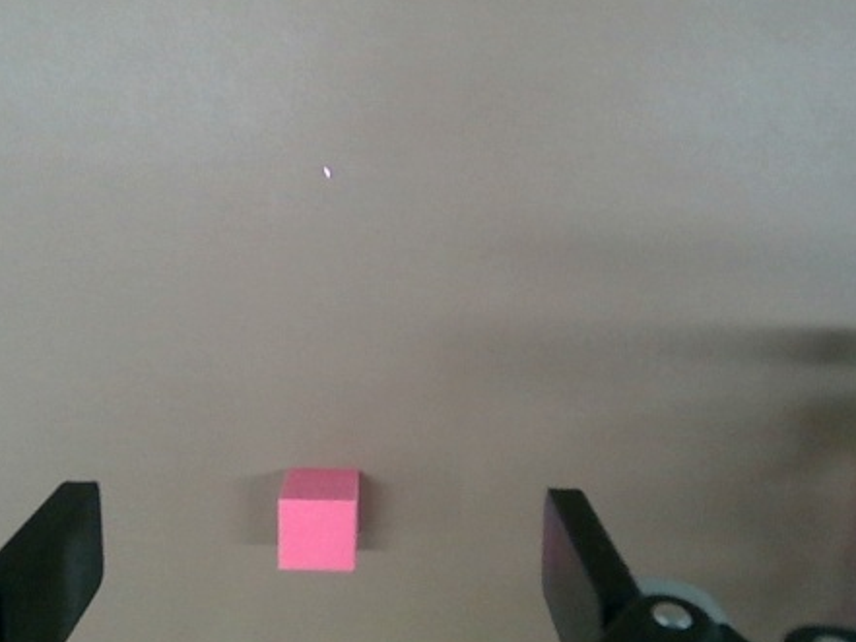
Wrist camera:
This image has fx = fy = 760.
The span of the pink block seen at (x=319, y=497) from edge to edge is 0.06 m.
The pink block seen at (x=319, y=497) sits 0.60 m from the camera.
